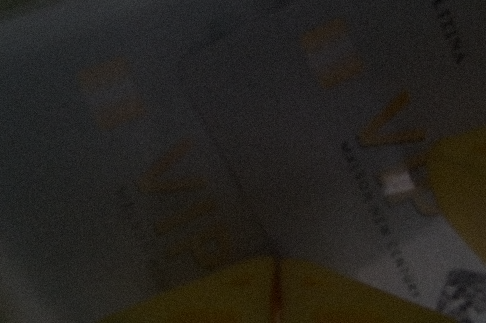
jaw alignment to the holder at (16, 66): left: 4.6 centimeters and up: 4.5 centimeters
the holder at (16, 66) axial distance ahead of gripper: 0.6 centimeters
